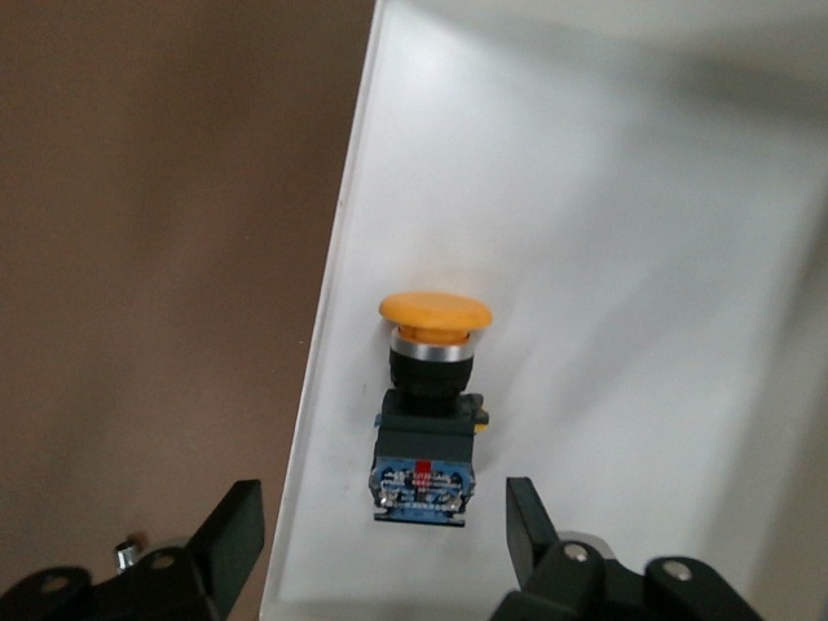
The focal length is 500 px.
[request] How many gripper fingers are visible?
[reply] Two
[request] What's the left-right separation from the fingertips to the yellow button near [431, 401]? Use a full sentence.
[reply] Relative to the jaws, the side-to-side position of the yellow button near [431, 401] is 1.7 centimeters right.
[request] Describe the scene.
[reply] A push-button switch with a yellow-orange mushroom cap lies on its side on a white, tray-like surface with a raised edge. A plain brown surface is on the left. Two black gripper fingers reach in from the bottom of the view.
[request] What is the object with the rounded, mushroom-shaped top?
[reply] It is a push-button switch with a yellow-orange cap.
